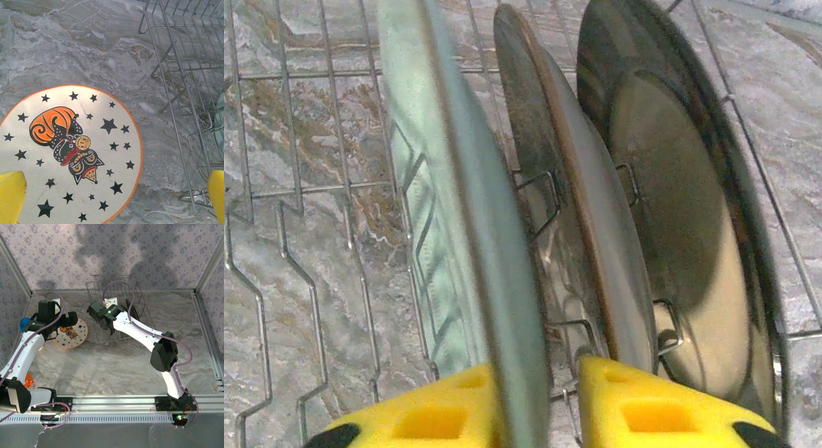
### How far from the camera would you say the dish rack at (x=260, y=274) is?
A: 24.8 centimeters
B: 16.8 centimeters
A: 24.8 centimeters

### How far from the camera would you say pixel (x=593, y=407) is?
A: 7.2 centimeters
B: 3.6 centimeters
A: 7.2 centimeters

### How far from the camera would you say pixel (x=373, y=387) is?
A: 24.4 centimeters
B: 80.1 centimeters
C: 145.2 centimeters
D: 44.2 centimeters
A: 24.4 centimeters

### How far from the camera would you say pixel (x=467, y=2) is?
A: 34.7 centimeters
B: 64.8 centimeters
A: 34.7 centimeters

### How far from the camera would you say pixel (x=606, y=391) is?
A: 12.2 centimeters
B: 7.4 centimeters
C: 20.0 centimeters
D: 32.8 centimeters
B: 7.4 centimeters

### How far from the camera would you say pixel (x=287, y=152) is?
A: 27.2 centimeters
B: 50.2 centimeters
A: 27.2 centimeters

